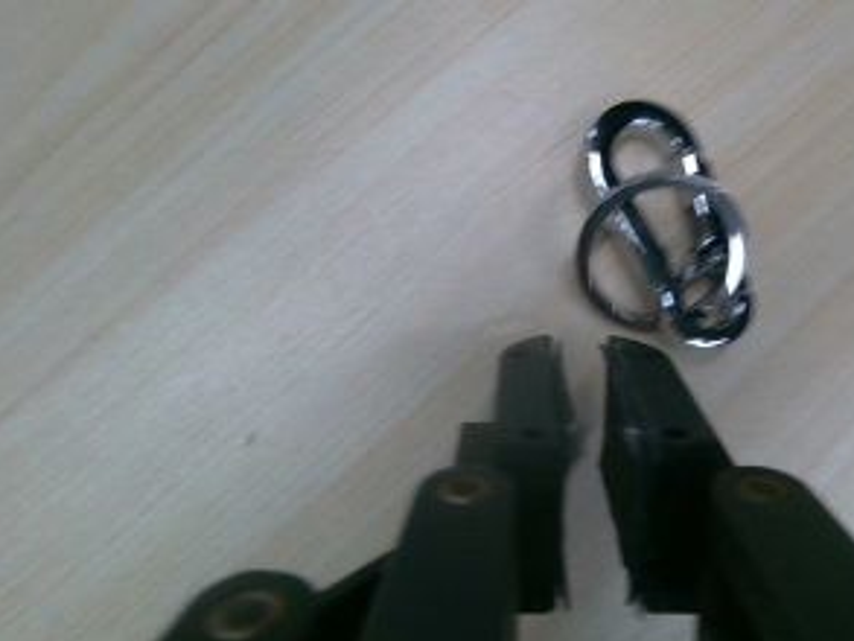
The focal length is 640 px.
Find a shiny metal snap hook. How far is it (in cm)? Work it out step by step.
Position in the image: (709, 319)
Endpoints: (664, 112), (664, 316)
Size in the image = 316 - 112 = 204 px
True size ~ 4.0 cm
Distance = focal length * true size / size in the image = 640 * 4.0 / 204 = 12.5 cm
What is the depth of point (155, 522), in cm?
10.9
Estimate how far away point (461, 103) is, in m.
0.119
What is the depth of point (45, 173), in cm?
10.8
